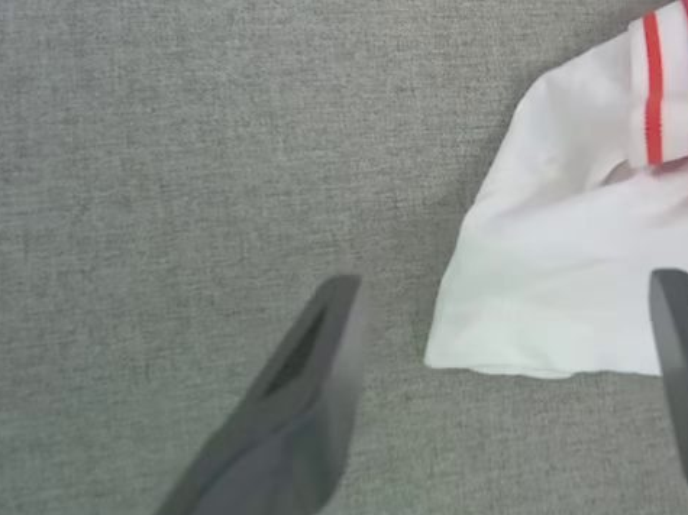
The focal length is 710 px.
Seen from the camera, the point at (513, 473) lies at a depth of 7.3 inches.
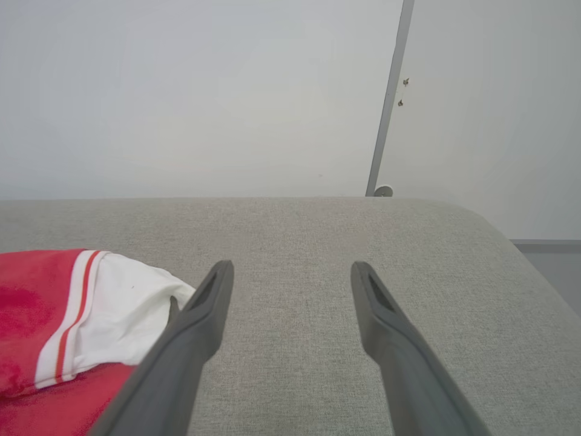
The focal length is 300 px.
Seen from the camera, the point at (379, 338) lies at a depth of 3.2 inches.
